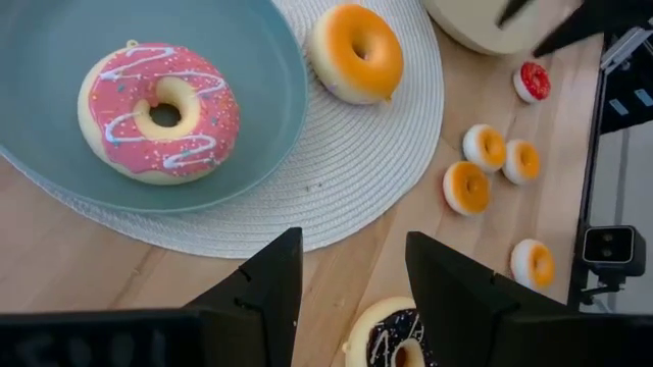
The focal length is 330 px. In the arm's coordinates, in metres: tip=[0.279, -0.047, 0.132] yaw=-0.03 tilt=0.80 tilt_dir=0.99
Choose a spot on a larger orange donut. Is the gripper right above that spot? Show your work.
Larger orange donut: pixel (354, 51)
Spot straight below the gripper: (251, 267)
Gap right in the picture ≈ 0.065 m
Gap up in the picture ≈ 0.174 m
Picture right, in the arm's axes = (cos(yaw), sin(yaw)) = (cos(-0.03), sin(-0.03)) = (1.000, -0.030)
Picture up, in the arm's axes = (-sin(yaw), cos(yaw)) = (0.030, 1.000)
Move = gap right × picture right + gap up × picture up = 0.065 × (1.000, -0.030) + 0.174 × (0.030, 1.000) = (0.070, 0.172) m
Goal = tip + move = (0.279, -0.047) + (0.070, 0.172) = (0.349, 0.125) m
Length of the move = √(0.070² + 0.172²) = 0.186 m
Lined up (within 0.02 m)? 0.186 ≥ 0.02, so no
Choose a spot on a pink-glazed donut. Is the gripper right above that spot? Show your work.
Pink-glazed donut: pixel (162, 99)
Spot straight below the gripper: (251, 267)
Gap right in the picture ≈ -0.067 m
Gap up in the picture ≈ 0.093 m
Picture right, in the arm's axes = (cos(yaw), sin(yaw)) = (cos(-0.03), sin(-0.03)) = (1.000, -0.030)
Picture up, in the arm's axes = (-sin(yaw), cos(yaw)) = (0.030, 1.000)
Move = gap right × picture right + gap up × picture up = -0.067 × (1.000, -0.030) + 0.093 × (0.030, 1.000) = (-0.064, 0.095) m
Goal = tip + move = (0.279, -0.047) + (-0.064, 0.095) = (0.215, 0.048) m
Length of the move = √((-0.064)² + 0.095²) = 0.115 m
Lined up (within 0.02 m)? 0.115 ≥ 0.02, so no
